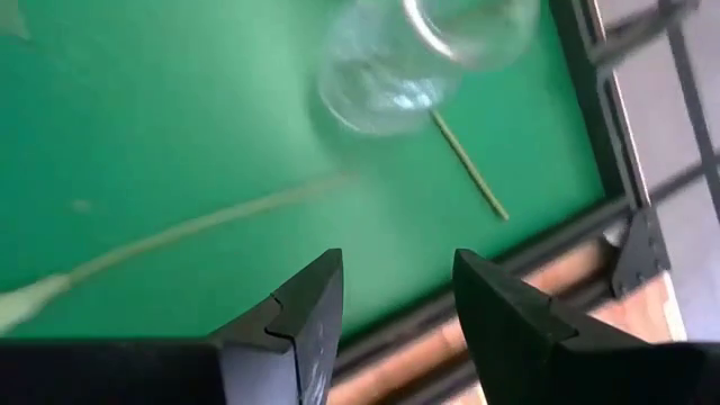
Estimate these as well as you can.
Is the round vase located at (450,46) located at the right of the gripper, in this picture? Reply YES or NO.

YES

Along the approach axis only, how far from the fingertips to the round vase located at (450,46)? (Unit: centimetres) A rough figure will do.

Projected onto the approach axis, the distance from the fingertips to the round vase located at (450,46) comes to 18 centimetres.

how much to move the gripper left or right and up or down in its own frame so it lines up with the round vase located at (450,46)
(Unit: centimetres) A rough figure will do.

The alignment correction needed for the round vase located at (450,46) in the tool frame is 5 centimetres right and 7 centimetres up.

